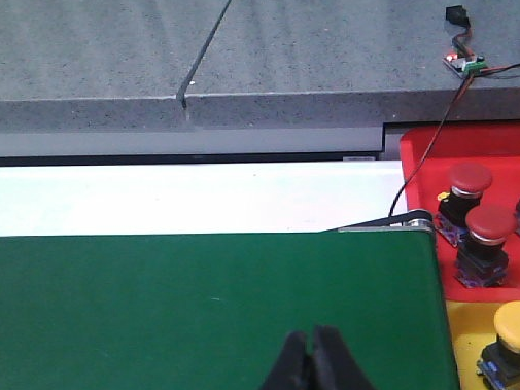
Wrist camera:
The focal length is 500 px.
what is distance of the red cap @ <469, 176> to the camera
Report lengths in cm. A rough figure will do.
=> 44 centimeters
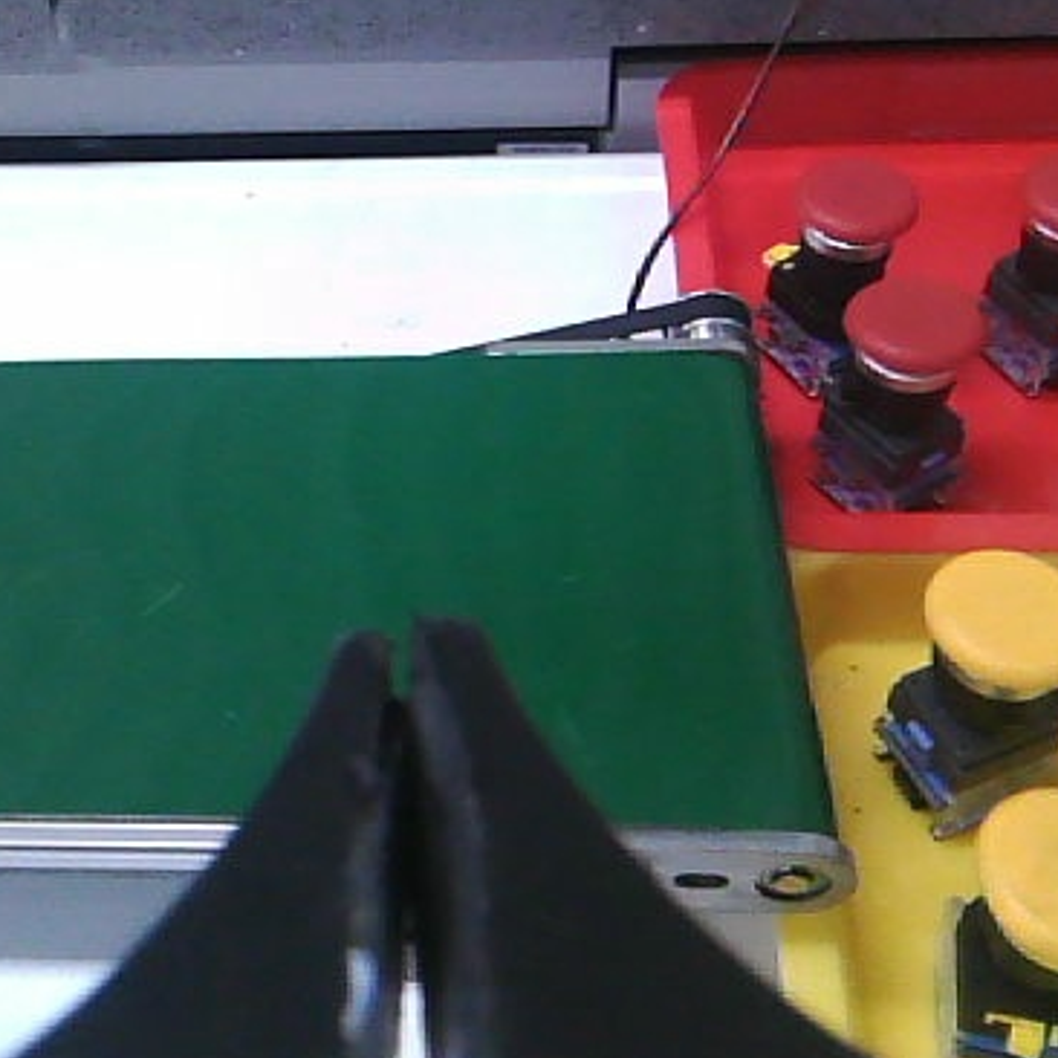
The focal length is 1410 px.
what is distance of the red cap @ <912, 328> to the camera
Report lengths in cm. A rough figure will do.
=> 40 centimeters
